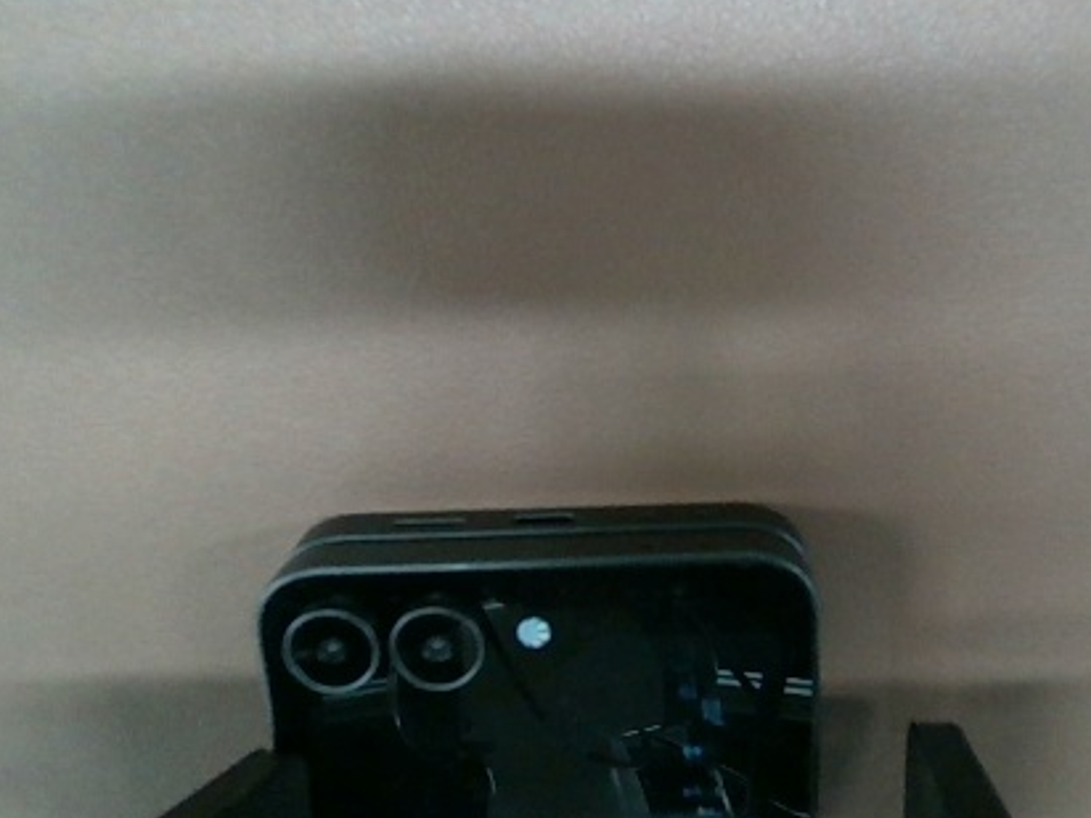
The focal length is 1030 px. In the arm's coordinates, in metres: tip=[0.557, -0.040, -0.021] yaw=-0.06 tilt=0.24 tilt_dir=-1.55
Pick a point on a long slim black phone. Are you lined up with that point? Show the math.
Long slim black phone: pixel (546, 713)
Where the gripper would land: (605, 743)
Error right in the picture ≈ -0.006 m
Error up in the picture ≈ 0.026 m
Picture right, in the arm's axes = (cos(yaw), sin(yaw)) = (cos(-0.06), sin(-0.06)) = (0.998, -0.060)
Picture up, in the arm's axes = (-sin(yaw), cos(yaw)) = (0.060, 0.998)
Move = error right × picture right + error up × picture up = -0.006 × (0.998, -0.060) + 0.026 × (0.060, 0.998) = (-0.004, 0.026) m
Target = tip + move = (0.557, -0.040) + (-0.004, 0.026) = (0.553, -0.014) m
Distance to move = √((-0.004)² + 0.026²) = 0.026 m
Lined up (within 0.02 m)? 0.026 ≥ 0.02, so no
